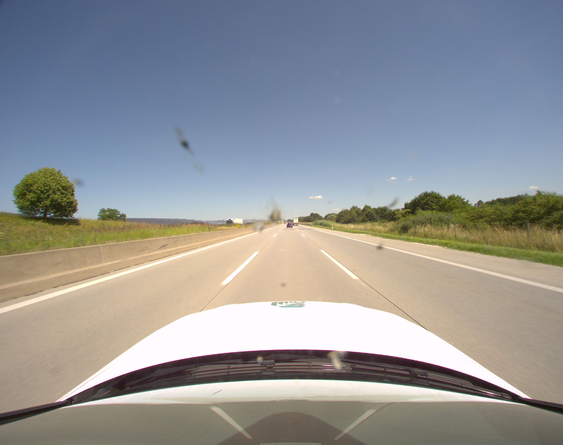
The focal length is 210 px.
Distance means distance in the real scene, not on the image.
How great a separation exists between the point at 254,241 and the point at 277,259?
972cm

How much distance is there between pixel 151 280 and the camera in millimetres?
5767

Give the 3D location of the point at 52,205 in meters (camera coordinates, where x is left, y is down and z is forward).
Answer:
(33.33, -2.20, 30.09)

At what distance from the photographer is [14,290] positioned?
4.51m

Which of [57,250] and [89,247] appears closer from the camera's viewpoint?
[57,250]

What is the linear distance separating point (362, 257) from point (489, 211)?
19.3m

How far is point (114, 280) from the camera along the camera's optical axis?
593 centimetres

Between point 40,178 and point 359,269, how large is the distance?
4365 cm

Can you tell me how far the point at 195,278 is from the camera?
5925 millimetres

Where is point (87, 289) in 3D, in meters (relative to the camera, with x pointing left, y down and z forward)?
(4.80, 1.62, 5.10)

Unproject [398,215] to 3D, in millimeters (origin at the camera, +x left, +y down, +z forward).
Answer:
(-35166, -1891, 65850)

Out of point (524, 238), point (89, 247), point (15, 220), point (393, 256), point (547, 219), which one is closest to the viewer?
point (89, 247)

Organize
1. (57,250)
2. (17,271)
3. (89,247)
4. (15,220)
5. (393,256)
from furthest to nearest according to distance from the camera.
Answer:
(15,220) > (393,256) > (89,247) > (57,250) > (17,271)

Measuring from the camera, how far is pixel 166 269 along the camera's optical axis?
7.15m

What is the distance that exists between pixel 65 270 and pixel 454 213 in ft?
109

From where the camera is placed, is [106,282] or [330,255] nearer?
[106,282]

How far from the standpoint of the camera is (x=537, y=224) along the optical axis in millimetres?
14757

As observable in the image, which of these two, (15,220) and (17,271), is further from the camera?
(15,220)

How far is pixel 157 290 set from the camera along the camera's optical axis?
4.88 meters

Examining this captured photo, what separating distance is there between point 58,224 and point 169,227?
33.7 m

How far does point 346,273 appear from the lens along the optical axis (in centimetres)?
635

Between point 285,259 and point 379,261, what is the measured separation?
3.66 metres

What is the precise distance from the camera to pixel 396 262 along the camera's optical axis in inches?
304
